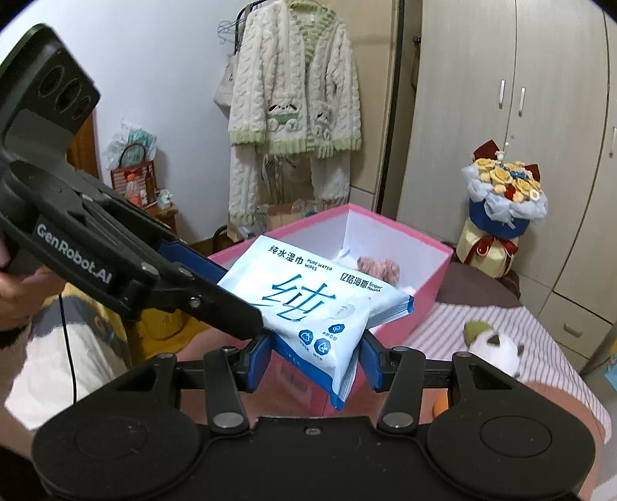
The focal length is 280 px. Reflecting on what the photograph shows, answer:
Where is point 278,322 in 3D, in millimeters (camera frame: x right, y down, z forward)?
(-16, 24, 137)

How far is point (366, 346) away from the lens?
0.12 metres

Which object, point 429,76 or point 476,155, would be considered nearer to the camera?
point 476,155

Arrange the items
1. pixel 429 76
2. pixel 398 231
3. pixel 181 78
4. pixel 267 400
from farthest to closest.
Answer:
pixel 181 78
pixel 429 76
pixel 398 231
pixel 267 400

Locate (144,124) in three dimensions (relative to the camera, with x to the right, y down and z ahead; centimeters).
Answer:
(-82.5, -73.2, 109.7)

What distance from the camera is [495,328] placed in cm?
40.1

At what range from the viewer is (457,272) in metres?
0.55

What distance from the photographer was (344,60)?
0.92 m

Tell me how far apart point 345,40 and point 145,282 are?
4.091ft

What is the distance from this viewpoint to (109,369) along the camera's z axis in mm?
618

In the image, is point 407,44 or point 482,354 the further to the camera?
point 407,44

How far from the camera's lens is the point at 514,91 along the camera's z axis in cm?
61.3

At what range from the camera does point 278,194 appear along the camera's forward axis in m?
1.67

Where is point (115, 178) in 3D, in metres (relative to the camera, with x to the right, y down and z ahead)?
(-0.908, -0.439, 1.050)

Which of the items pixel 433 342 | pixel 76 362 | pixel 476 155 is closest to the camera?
pixel 433 342

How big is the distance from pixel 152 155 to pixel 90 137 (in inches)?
14.06

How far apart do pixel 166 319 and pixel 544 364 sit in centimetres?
128.0

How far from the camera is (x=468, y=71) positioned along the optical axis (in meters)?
0.68

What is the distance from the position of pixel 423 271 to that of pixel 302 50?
3.028ft

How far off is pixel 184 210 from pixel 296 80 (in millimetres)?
981

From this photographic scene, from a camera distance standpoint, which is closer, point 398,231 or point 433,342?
point 433,342

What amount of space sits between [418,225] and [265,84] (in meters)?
0.78

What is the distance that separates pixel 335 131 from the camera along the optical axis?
1.09 meters
